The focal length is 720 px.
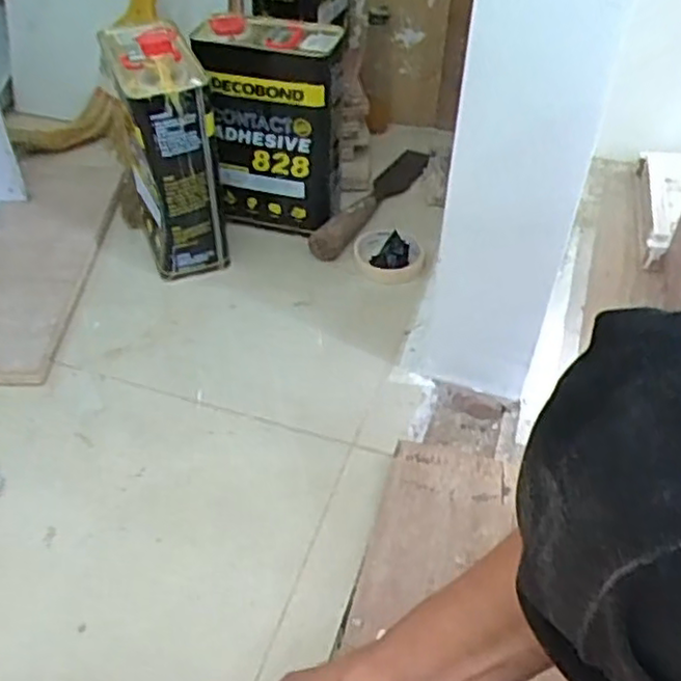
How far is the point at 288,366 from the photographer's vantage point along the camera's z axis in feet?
2.571

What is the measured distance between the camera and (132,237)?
0.966 metres

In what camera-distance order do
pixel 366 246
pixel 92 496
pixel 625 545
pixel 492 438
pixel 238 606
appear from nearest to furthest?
pixel 625 545 < pixel 238 606 < pixel 92 496 < pixel 492 438 < pixel 366 246

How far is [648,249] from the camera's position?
0.905 m

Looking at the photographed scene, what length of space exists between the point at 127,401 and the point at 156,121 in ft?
0.946

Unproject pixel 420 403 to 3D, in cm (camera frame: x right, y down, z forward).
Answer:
(8.5, 6.6, 75.7)

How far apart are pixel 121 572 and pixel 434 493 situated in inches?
10.71

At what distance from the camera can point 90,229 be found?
0.939 meters

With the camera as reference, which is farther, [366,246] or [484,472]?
[366,246]

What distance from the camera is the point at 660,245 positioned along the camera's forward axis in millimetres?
896

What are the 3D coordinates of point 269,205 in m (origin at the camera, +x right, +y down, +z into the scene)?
(-0.093, -0.177, 0.937)

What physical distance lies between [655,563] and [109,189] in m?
1.000

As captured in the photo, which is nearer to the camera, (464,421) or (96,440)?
(96,440)

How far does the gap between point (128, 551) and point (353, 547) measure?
0.634 feet

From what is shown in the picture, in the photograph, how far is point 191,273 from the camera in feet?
2.901

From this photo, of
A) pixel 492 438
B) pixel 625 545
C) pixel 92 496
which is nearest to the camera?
pixel 625 545

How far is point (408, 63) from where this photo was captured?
45.84 inches

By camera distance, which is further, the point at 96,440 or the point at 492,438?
the point at 492,438

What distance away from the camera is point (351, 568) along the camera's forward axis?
0.607m

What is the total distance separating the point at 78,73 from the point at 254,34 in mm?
455

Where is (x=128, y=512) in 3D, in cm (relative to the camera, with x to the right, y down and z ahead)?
(-19.1, 15.4, 64.6)

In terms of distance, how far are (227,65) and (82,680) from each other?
0.646 meters

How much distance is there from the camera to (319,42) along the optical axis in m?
0.825
